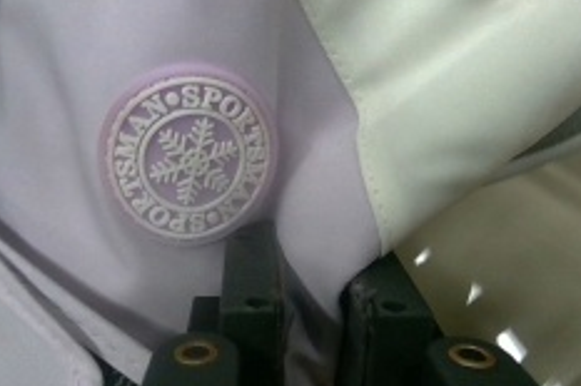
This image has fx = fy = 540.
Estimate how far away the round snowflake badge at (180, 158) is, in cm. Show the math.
Actual size ≈ 2.7 cm
Endpoints: (105, 158), (273, 158)
Size in pixels = 273 - 105 = 168 px
Depth = focal length * actual size / size in pixels = 540 * 2.7 / 168 = 8.7 cm
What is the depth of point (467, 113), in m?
0.081
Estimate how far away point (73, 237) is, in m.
0.090
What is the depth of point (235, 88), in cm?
8.4
